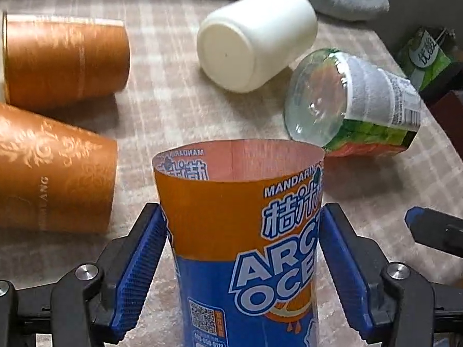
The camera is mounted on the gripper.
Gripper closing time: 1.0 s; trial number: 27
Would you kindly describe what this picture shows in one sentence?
A gripper with black and blue fingers is around an upright orange-and-blue printed cup, with orange patterned cups, a white container and a clear labelled container lying on a checked cloth behind it.
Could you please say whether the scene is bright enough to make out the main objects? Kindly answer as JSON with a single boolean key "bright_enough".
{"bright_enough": true}
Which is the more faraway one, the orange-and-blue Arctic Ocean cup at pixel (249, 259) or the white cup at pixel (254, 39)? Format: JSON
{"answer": "white cup"}
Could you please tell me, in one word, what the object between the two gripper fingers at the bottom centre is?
Cup
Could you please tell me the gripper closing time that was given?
It is 1.0 s.
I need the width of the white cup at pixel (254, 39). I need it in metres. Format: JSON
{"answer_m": 0.067}
